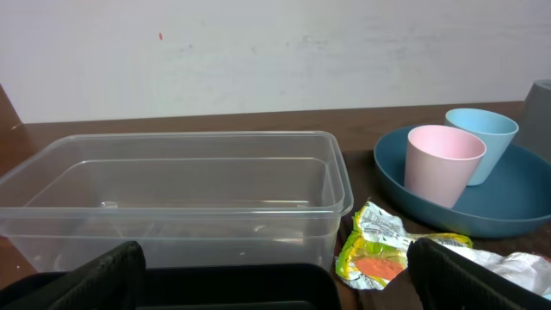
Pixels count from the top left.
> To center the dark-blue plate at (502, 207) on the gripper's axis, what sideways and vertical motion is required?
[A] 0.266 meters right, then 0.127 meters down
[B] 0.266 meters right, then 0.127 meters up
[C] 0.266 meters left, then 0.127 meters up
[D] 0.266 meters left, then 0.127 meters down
A
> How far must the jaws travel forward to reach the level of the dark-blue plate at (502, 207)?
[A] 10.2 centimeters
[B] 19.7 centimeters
B
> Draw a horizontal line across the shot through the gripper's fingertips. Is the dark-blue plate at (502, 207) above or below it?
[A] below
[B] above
B
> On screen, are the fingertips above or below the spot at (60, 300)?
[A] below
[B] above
B
